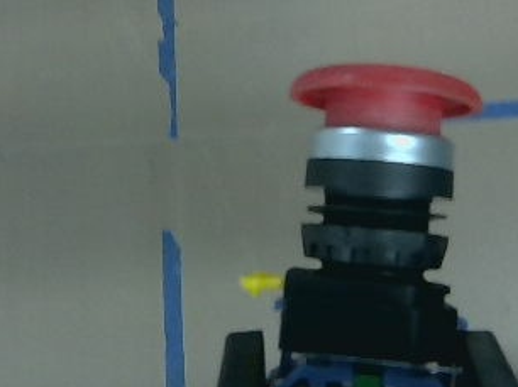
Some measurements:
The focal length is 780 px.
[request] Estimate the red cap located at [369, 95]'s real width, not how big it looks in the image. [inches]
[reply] 0.4 inches
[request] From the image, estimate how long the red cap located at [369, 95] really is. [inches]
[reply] 1.4 inches
